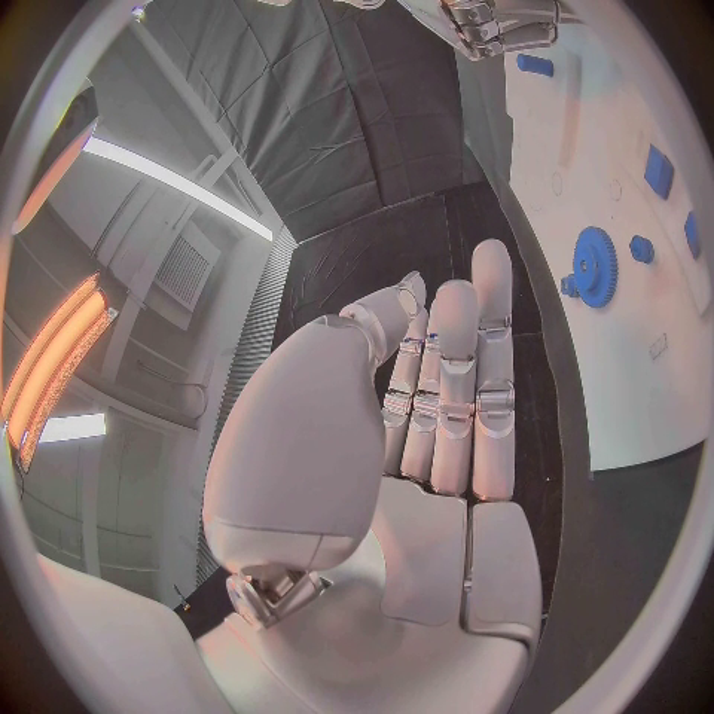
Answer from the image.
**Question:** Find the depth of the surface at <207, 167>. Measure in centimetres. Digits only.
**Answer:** 138.9

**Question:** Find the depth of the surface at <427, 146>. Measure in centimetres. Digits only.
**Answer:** 80.7

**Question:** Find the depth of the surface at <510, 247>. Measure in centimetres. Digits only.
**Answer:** 71.4

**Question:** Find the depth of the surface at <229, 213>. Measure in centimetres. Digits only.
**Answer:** 136.7

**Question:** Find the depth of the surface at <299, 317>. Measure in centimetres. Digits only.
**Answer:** 114.4

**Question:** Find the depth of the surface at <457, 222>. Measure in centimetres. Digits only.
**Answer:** 87.1

